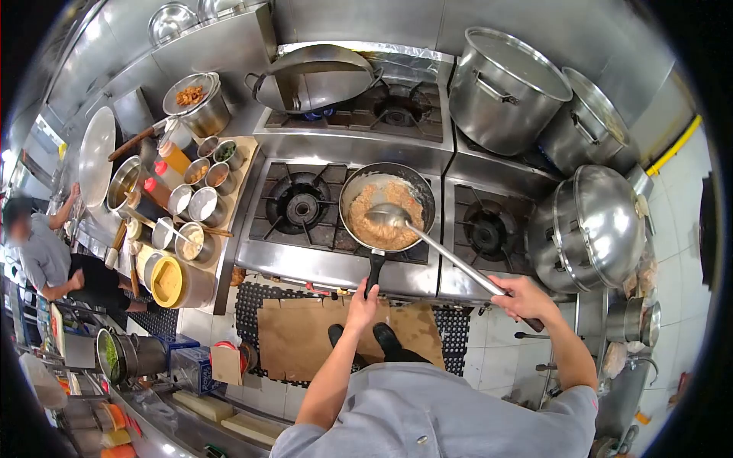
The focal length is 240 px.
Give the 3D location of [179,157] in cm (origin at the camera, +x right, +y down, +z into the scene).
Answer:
(-66.8, -27.7, 67.1)

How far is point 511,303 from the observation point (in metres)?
0.345

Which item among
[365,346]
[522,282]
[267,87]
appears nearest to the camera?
[522,282]

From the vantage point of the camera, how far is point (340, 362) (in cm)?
42.0

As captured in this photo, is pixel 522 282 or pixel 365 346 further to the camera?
pixel 365 346

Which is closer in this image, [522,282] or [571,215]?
[522,282]

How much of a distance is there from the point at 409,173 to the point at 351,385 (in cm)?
62.4

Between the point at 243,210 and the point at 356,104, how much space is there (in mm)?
559

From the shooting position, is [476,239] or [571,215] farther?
[476,239]

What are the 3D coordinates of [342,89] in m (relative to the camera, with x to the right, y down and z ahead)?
(-0.074, -0.675, 0.986)

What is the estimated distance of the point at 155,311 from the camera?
4.130 feet

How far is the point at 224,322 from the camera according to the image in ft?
4.169

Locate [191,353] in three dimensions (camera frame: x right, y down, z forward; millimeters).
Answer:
(-960, 705, 973)

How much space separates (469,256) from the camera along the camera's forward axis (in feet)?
2.323

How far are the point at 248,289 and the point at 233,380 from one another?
591 mm

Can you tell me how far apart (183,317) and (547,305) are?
6.325 feet

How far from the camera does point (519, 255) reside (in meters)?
0.726

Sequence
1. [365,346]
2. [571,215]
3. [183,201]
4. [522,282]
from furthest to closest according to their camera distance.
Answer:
[365,346], [183,201], [571,215], [522,282]

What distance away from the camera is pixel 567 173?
0.651 meters

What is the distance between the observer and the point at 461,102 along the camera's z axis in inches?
23.59

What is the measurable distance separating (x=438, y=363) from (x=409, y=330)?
0.289 metres

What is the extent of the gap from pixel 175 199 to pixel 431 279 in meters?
0.933

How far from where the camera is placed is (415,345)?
4.093ft
